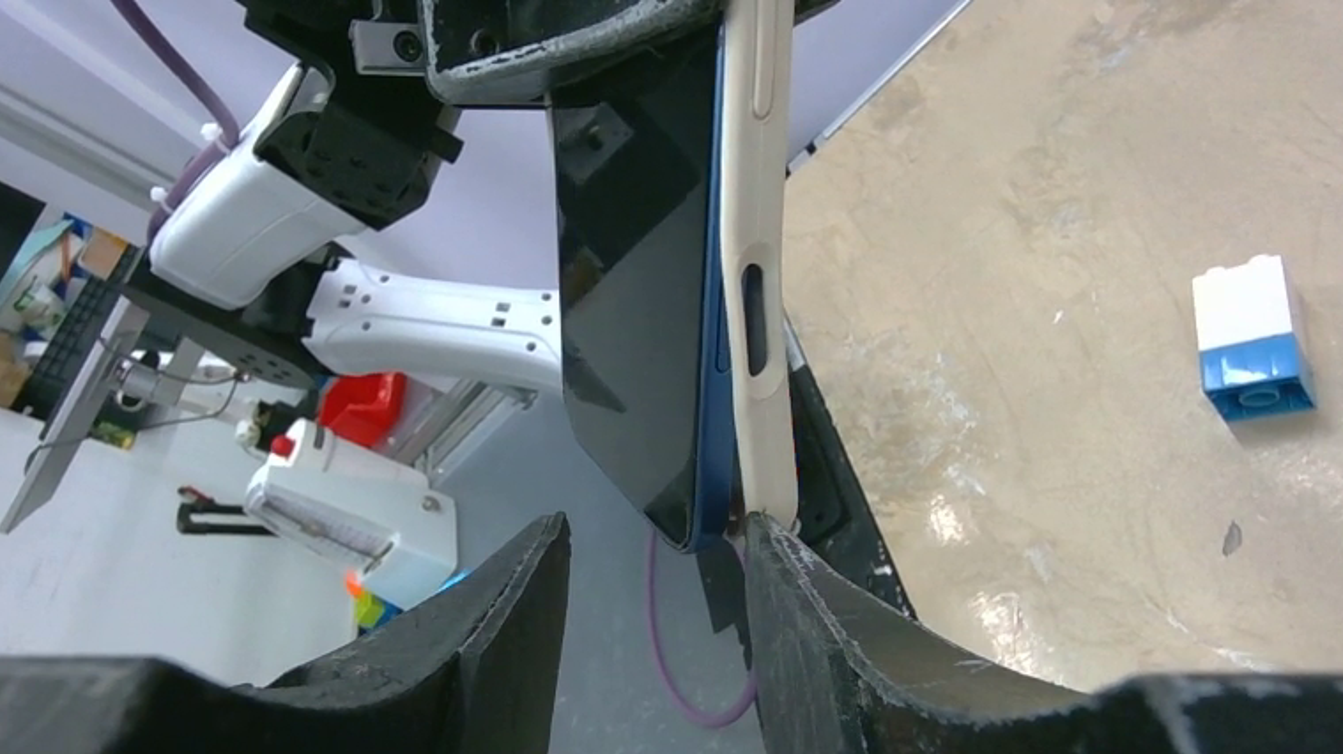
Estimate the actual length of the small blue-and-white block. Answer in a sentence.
That's around 6.4 cm.
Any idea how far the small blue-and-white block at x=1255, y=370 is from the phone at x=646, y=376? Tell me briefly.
About 28.6 cm.
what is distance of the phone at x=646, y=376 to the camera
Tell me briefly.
Somewhere near 15.0 cm.
